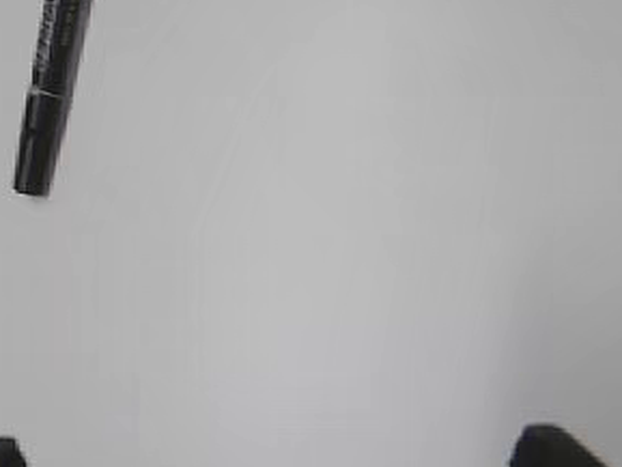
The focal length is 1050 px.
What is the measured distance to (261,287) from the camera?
27.0cm

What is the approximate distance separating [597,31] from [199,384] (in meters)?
0.13

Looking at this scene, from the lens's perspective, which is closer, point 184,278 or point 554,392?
point 554,392

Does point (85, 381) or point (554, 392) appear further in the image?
point (85, 381)

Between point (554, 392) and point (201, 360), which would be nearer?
point (554, 392)

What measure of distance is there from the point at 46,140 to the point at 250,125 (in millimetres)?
56

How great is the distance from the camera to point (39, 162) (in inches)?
11.19

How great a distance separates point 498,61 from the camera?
10.31 inches

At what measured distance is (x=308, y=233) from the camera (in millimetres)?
269

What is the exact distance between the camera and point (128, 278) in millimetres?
279

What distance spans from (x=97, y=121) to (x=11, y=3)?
0.04 meters

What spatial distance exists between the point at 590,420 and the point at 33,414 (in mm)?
146

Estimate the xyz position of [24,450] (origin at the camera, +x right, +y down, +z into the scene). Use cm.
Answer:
(-7.8, 5.9, 28.3)

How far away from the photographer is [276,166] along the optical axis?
272 mm

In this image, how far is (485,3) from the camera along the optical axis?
0.867 ft

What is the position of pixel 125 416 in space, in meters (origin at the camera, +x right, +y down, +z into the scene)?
(-0.049, 0.049, 0.277)

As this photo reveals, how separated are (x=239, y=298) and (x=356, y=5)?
80 millimetres

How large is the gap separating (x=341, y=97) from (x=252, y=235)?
1.63 inches

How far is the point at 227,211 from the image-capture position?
274 mm

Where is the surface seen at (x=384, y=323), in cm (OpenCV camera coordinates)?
(1.8, 2.3, 26.2)

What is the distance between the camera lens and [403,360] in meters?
0.26
